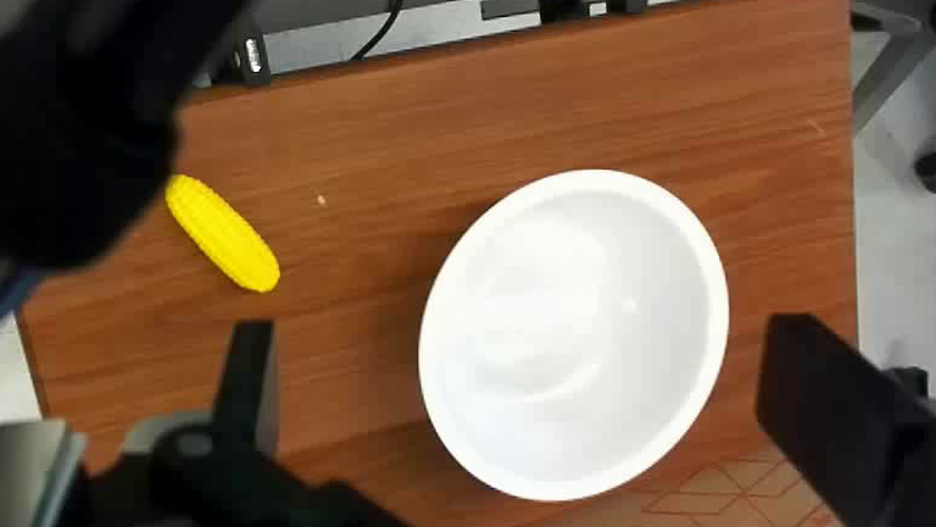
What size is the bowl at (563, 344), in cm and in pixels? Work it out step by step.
Actual span ≈ 21.1 cm
Opposite edges: (496, 489), (650, 182)
Span in the image = √((650 - 496)² + (489 - 182)²) = 343 px
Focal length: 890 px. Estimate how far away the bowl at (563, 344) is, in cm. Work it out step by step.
Depth = focal length · actual span / span in the image = 890 · 21.1 / 343 = 54.7 cm
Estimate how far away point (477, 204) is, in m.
0.594
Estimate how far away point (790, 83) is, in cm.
63.4
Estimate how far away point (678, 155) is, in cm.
62.2
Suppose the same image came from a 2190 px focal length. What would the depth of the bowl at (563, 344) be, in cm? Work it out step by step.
Depth = focal length · actual span / span in the image = 2190 · 21.1 / 343 = 134.7 cm
